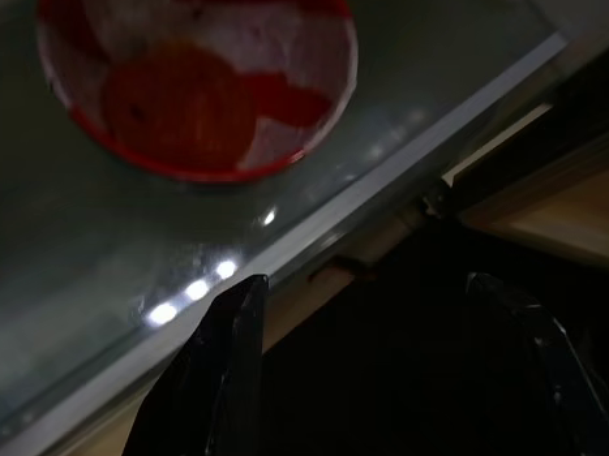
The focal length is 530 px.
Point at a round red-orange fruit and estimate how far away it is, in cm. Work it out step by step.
Pixel: (178, 106)
Opposite edges: (110, 73), (252, 139)
Size in pixels = sqrt((252 - 110)^2 + (139 - 73)^2) = 157 px
Physical size: about 8.3 cm
Depth = focal length * physical size / size in pixels = 530 * 8.3 / 157 = 28.0 cm
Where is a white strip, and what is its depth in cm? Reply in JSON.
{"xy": [99, 390], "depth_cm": 27.4}
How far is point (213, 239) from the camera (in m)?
0.315
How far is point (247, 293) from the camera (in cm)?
9.6
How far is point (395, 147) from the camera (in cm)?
35.9
